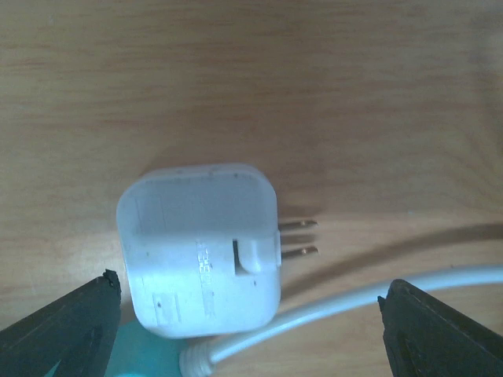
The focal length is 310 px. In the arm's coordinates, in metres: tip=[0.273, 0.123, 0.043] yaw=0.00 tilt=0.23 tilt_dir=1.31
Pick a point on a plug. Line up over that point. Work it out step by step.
Plug: at (198, 225)
Spot straight below the gripper: (248, 266)
Error right in the image ≈ -0.017 m
Error up in the image ≈ 0.017 m
Image right, in the arm's axes = (cos(yaw), sin(yaw)) = (cos(0.00), sin(0.00)) = (1.000, 0.000)
Image up, in the arm's axes = (-sin(yaw), cos(yaw)) = (0.000, 1.000)
Move = error right × image right + error up × image up = -0.017 × (1.000, 0.000) + 0.017 × (0.000, 1.000) = (-0.017, 0.017) m
Goal = tip + move = (0.273, 0.123) + (-0.017, 0.017) = (0.256, 0.140) m
Length of the move = √((-0.017)² + 0.017²) = 0.024 m
Lined up to begin with (within 0.02 m)? 0.024 ≥ 0.02, so no
